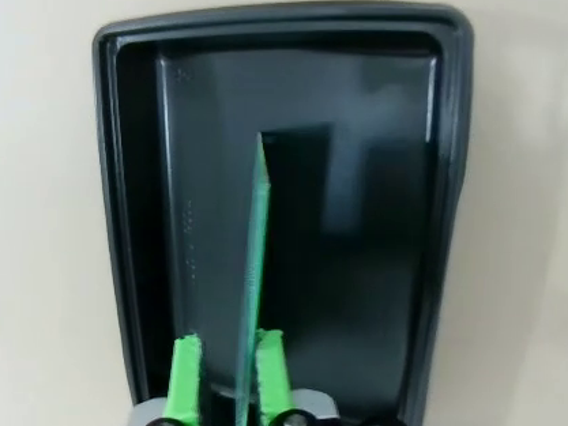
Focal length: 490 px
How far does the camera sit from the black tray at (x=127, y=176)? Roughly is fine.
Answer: 195mm
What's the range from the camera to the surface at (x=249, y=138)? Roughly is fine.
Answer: 197mm
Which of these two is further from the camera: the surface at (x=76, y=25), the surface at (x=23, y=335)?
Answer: The surface at (x=23, y=335)
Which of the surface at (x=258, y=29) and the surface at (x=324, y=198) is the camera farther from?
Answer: The surface at (x=324, y=198)
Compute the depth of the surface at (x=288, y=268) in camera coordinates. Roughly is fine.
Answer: 205mm
